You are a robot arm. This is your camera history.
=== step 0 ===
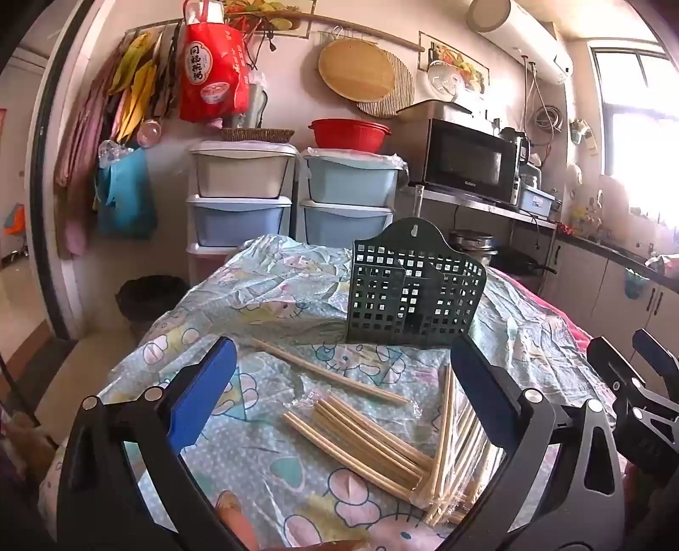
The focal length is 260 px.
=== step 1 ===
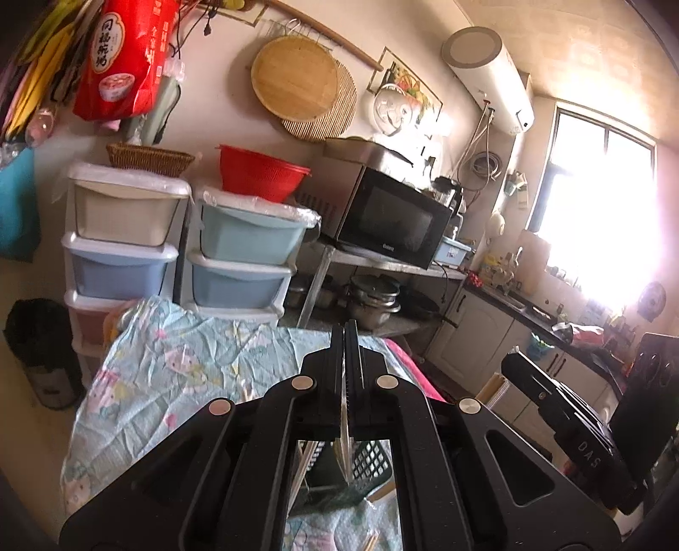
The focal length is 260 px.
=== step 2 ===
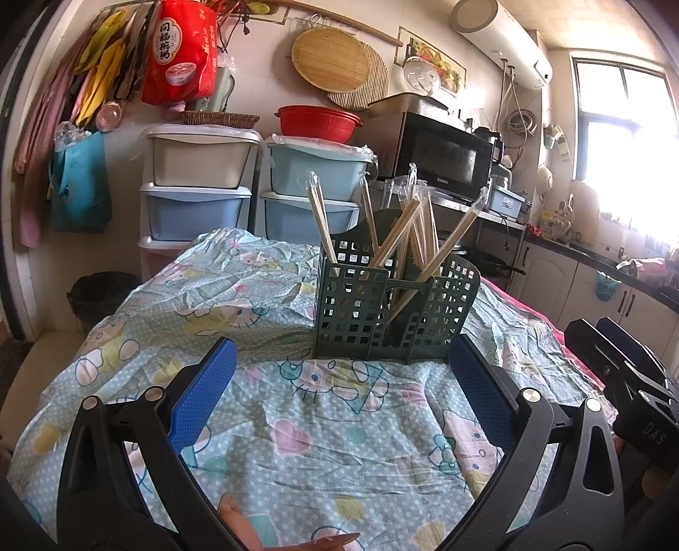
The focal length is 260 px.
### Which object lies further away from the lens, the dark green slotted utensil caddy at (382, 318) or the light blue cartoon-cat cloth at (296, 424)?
the dark green slotted utensil caddy

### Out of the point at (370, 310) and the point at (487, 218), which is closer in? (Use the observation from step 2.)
the point at (370, 310)

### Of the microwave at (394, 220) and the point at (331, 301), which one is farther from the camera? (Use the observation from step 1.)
the point at (331, 301)

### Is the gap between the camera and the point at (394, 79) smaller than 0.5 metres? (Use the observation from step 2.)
nope

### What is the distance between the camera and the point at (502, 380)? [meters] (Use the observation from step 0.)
0.069 metres

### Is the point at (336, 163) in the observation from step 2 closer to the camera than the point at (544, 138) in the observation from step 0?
yep

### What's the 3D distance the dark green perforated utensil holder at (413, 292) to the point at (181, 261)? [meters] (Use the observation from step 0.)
1.068 metres

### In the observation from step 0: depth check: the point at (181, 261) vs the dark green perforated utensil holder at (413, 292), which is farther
the point at (181, 261)

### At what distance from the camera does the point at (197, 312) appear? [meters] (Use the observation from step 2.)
0.286 metres

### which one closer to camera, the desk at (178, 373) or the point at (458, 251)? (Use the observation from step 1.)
the desk at (178, 373)

